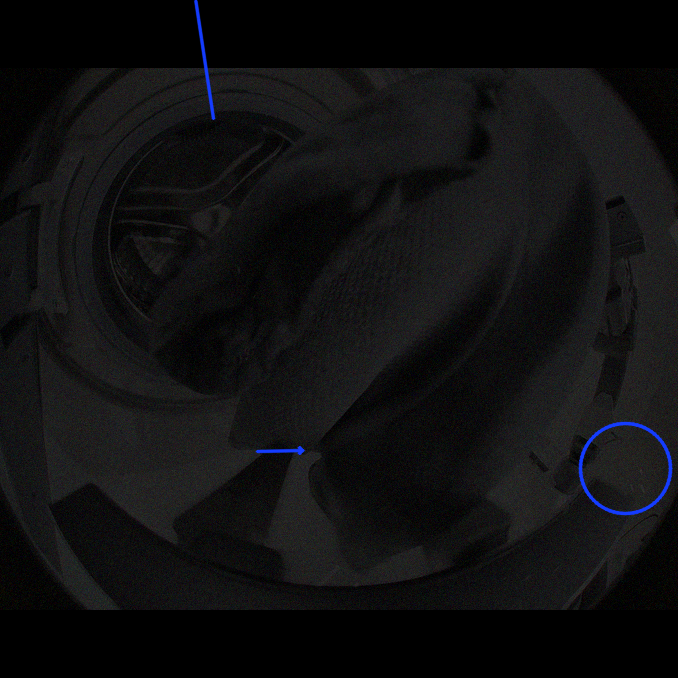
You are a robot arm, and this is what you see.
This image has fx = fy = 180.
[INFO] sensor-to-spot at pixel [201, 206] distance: 10 inches
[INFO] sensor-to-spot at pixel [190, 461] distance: 12 inches
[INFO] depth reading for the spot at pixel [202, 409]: 9 inches
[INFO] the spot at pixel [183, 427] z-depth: 9 inches
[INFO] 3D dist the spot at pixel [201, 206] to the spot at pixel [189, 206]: 1 inch
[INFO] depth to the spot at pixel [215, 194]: 10 inches
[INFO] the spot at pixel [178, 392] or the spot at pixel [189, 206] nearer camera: the spot at pixel [178, 392]
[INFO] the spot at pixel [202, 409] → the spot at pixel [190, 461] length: 9 inches
